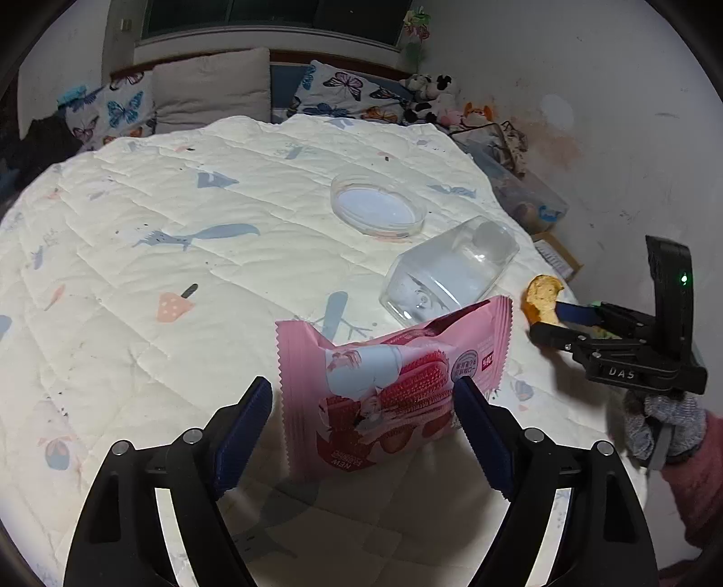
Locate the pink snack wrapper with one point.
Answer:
(393, 388)

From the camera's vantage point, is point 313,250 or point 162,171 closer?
point 313,250

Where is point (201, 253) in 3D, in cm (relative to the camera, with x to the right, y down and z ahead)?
(-11.5, -3.9, 17.5)

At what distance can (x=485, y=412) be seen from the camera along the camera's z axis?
85mm

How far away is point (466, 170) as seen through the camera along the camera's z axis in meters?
0.39

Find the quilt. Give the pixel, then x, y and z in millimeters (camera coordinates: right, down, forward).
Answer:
(181,253), at (-131, -40, 171)

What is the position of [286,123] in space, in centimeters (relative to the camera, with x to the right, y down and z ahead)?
(-11.8, -29.4, 36.3)

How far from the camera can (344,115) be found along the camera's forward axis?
1.14 m

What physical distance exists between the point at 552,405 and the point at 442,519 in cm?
13.0

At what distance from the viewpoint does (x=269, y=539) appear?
0.287ft

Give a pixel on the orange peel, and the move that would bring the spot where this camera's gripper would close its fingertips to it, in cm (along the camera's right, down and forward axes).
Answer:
[542, 296], offset (17.3, -4.5, 9.2)

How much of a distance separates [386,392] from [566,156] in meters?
1.26

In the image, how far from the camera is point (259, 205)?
223 millimetres

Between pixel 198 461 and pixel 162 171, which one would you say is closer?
pixel 198 461

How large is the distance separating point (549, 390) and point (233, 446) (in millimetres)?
222

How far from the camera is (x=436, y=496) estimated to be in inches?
4.65

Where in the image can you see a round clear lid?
(377, 212)

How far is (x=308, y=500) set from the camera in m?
0.10

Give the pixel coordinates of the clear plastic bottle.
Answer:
(452,272)

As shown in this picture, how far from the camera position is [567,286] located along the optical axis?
11.06 inches

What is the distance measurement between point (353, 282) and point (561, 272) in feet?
3.23
